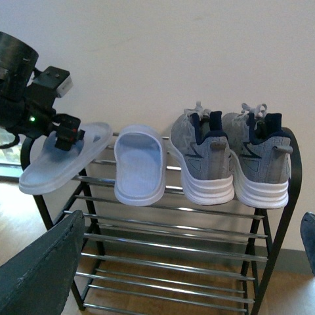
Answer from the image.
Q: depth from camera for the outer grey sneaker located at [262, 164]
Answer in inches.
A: The outer grey sneaker located at [262, 164] sits about 13.8 inches away.
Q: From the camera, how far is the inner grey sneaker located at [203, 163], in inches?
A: 14.8 inches.
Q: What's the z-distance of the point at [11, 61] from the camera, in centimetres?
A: The depth is 32.6 centimetres.
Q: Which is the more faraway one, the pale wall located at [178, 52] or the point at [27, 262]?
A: It would be the pale wall located at [178, 52].
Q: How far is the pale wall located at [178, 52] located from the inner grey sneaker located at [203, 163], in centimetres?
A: Roughly 25.4 centimetres in a straight line.
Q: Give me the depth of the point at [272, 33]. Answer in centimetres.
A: Approximately 46.5 centimetres.
